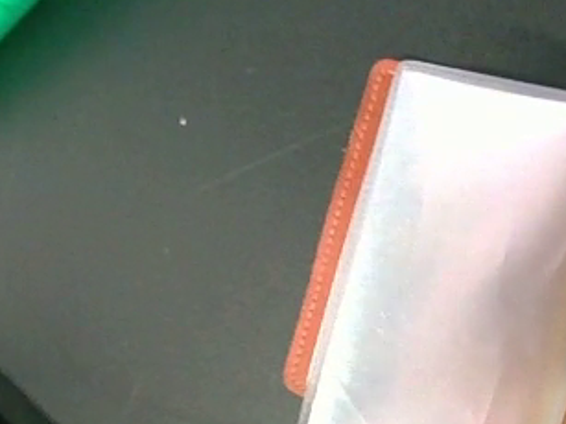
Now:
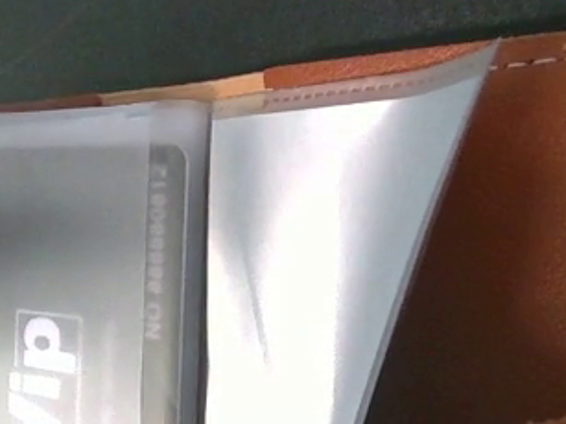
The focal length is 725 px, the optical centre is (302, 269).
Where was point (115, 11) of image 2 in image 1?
hidden
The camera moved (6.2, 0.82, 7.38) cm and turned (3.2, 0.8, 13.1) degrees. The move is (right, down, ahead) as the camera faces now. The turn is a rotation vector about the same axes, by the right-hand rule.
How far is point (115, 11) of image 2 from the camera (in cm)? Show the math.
Same point in image 1: hidden, so can't triangulate
Depth ≈ 13.5 cm
